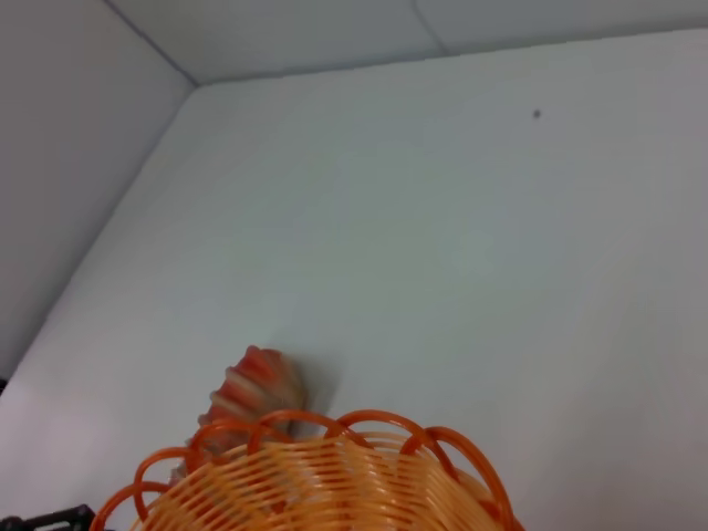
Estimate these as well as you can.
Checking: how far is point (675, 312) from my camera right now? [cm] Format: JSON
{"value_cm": 28.8}
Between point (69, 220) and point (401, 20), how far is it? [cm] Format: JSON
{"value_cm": 46.3}
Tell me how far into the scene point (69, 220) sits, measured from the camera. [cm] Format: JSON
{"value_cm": 76.1}
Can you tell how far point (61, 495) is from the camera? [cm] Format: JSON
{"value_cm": 54.8}
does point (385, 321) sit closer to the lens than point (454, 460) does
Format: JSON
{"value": false}
